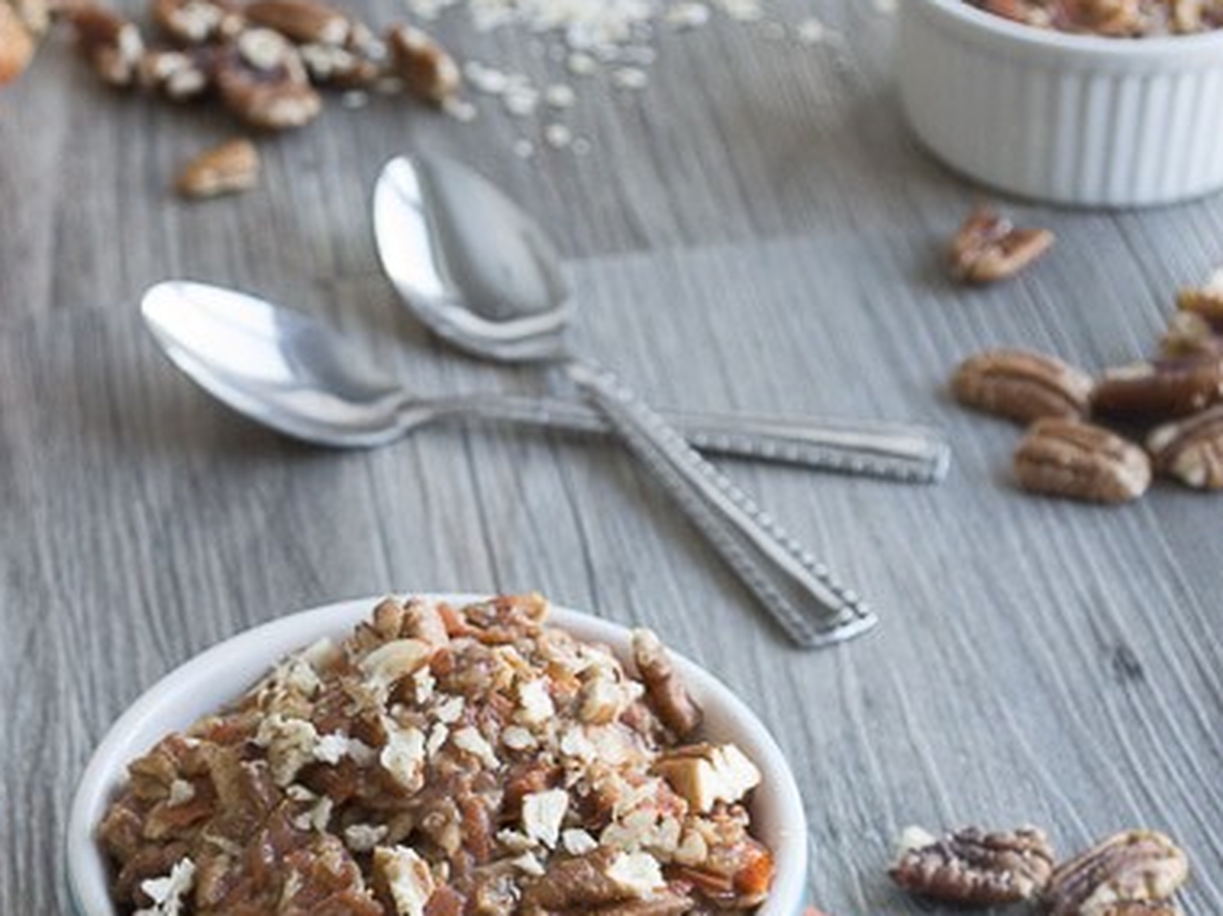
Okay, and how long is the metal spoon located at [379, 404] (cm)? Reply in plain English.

15.9cm, roughly.

